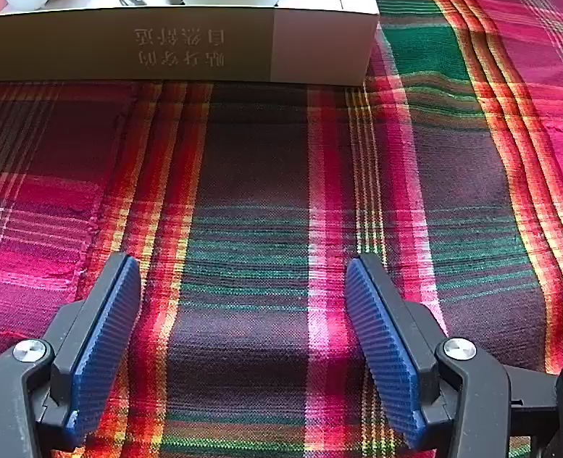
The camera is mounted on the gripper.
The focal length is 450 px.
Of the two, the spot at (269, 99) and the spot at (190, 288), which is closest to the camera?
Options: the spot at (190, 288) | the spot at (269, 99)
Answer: the spot at (190, 288)
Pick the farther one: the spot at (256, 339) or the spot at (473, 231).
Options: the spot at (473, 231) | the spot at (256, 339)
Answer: the spot at (473, 231)
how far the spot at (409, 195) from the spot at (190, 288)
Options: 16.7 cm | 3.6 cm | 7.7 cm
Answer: 7.7 cm
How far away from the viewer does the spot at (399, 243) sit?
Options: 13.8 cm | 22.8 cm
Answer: 13.8 cm
